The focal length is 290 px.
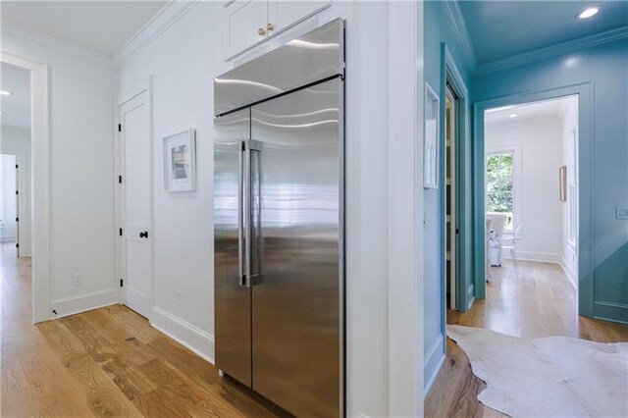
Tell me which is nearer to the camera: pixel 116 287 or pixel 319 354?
pixel 319 354

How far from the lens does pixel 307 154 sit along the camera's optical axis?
152cm

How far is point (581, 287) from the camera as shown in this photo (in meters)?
3.12

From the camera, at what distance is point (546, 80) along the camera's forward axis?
3.30m

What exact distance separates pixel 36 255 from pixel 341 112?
355 cm

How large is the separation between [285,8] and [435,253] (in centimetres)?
190

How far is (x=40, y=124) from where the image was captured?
306 cm

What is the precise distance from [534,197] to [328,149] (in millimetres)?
6300

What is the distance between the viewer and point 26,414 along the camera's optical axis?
171cm

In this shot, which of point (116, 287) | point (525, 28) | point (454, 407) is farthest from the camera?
point (116, 287)

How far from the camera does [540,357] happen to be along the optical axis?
90.0 inches

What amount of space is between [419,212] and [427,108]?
105 cm

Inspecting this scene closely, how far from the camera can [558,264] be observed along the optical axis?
18.3 ft

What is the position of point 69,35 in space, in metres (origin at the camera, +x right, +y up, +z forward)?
(-2.55, 1.80, 3.06)

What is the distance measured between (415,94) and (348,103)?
0.31 meters

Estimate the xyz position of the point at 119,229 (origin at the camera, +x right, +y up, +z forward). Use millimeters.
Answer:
(-2335, -241, 3527)

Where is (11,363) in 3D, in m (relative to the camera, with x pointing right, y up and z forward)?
(-2.29, -1.17, 2.22)

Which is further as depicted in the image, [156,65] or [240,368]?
[156,65]

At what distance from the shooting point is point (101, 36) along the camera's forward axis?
10.2ft

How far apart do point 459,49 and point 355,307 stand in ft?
9.49

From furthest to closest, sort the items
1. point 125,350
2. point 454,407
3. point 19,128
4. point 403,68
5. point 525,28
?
point 19,128 > point 525,28 > point 125,350 > point 454,407 > point 403,68

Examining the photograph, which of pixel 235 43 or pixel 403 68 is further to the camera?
pixel 235 43

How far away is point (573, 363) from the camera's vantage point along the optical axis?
220 centimetres
